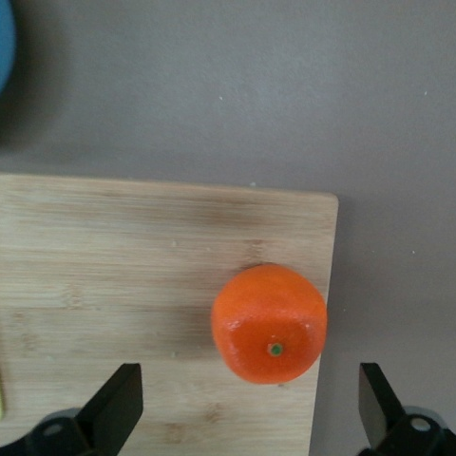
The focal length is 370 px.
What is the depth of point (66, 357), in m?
0.258
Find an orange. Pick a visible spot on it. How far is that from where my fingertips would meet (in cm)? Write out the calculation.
Where the fingertips would meet: pixel (251, 371), depth: about 16.4 cm
Orange: pixel (269, 324), depth: about 21.3 cm
Forward = object depth - fingertip depth = 21.3 - 16.4 = 4.9 cm
Right of the fingertips: about 0.7 cm
Down from the fingertips: about -0.9 cm
Total distance = sqrt(forward^2 + right^2 + down^2) = sqrt(4.9^2 + 0.7^2 + (-0.9)^2) = 5.0 cm
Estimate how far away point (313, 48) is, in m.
0.245
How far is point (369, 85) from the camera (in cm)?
25.4
